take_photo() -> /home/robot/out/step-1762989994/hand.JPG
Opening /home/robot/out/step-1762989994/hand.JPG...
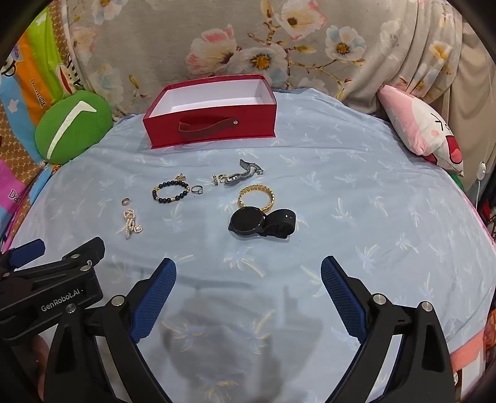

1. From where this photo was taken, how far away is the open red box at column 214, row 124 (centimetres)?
39.7 cm
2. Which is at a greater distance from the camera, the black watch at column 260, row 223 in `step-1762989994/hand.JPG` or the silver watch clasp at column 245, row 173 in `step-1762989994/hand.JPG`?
The silver watch clasp
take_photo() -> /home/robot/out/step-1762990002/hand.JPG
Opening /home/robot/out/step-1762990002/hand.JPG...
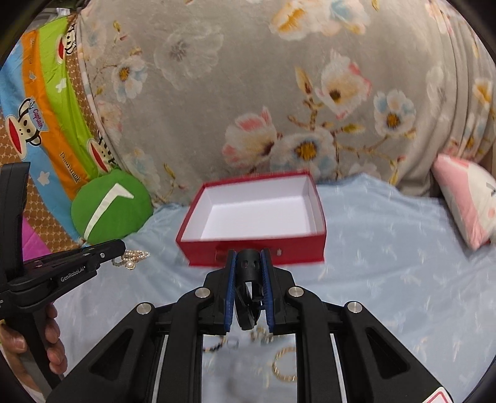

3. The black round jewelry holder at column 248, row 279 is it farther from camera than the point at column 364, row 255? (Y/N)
N
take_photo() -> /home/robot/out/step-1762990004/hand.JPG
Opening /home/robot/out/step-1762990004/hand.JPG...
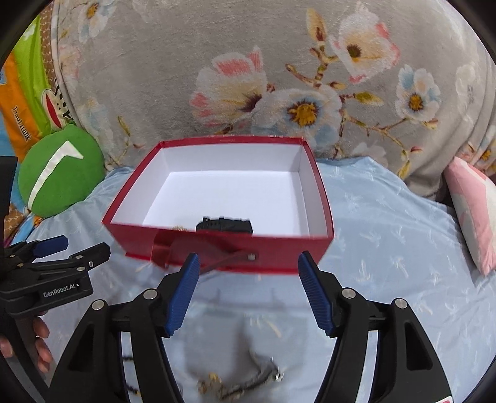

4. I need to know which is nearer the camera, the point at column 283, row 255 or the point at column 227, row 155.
The point at column 283, row 255
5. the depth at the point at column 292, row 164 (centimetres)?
41.7 cm
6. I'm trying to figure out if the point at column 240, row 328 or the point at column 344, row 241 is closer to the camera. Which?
The point at column 240, row 328
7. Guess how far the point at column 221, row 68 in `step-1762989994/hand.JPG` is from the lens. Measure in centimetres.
54.0 cm
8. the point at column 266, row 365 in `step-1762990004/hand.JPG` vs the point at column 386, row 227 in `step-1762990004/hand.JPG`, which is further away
The point at column 386, row 227 in `step-1762990004/hand.JPG`
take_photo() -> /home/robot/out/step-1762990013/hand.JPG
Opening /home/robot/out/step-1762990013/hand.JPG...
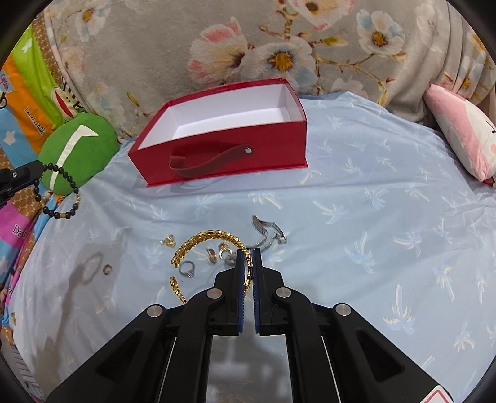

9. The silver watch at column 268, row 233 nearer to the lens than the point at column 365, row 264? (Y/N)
N
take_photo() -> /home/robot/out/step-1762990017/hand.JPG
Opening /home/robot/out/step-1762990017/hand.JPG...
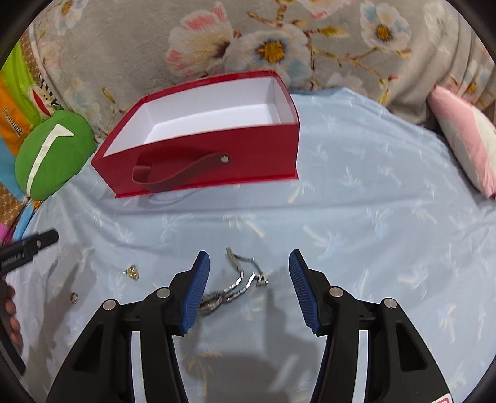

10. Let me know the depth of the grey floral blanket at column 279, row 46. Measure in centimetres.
32.8 cm
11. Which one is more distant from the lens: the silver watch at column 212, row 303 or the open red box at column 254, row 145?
The open red box
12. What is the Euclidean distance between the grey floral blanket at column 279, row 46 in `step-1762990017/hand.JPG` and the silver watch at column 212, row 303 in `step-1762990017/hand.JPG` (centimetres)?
50.4 cm
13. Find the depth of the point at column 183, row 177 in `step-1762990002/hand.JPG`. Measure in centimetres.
66.5 cm
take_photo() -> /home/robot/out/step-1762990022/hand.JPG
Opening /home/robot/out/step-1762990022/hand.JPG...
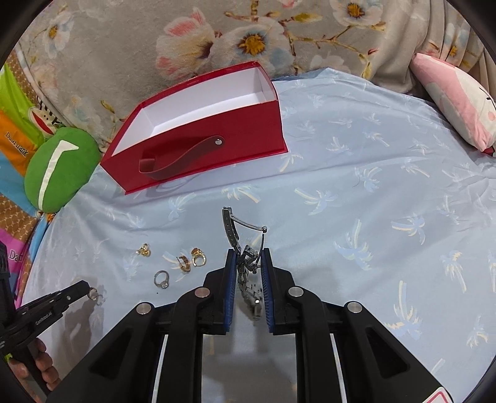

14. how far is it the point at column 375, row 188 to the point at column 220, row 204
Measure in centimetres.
20.0 cm
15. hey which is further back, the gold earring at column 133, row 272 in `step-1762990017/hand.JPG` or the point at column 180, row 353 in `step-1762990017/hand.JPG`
The gold earring at column 133, row 272 in `step-1762990017/hand.JPG`
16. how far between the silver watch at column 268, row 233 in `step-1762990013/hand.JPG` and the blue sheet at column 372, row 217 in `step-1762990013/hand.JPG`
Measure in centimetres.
14.5 cm
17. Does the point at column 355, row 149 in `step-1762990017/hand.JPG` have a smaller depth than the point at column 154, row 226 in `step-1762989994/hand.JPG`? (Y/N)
N
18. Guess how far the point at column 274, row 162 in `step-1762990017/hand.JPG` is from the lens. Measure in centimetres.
25.2 cm
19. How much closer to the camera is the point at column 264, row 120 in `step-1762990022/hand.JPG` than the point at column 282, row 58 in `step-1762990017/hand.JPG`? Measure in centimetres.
11.1 cm
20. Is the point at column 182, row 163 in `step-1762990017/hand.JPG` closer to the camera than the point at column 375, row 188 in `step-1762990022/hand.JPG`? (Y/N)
N
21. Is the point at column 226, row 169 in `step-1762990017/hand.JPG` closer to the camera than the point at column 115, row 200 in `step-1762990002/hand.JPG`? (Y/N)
Y
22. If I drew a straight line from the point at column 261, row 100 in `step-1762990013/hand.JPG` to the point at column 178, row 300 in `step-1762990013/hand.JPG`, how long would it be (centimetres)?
48.2 cm
